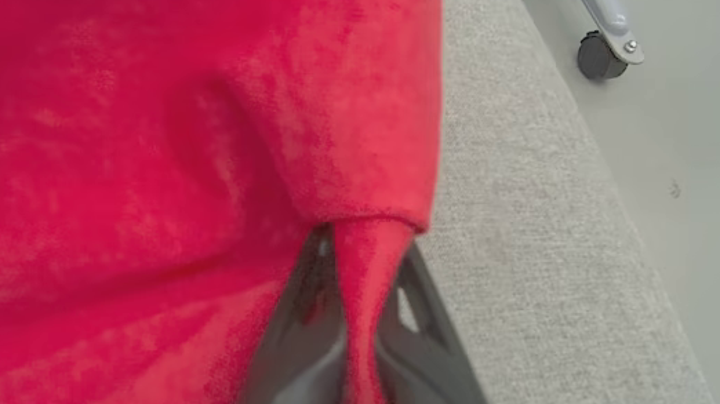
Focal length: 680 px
closer one (pixel <522, 261>, pixel <484, 93>): pixel <522, 261>
distance camera to pixel <553, 382> (inches): 7.7
camera depth of pixel <535, 75> (inches): 10.8
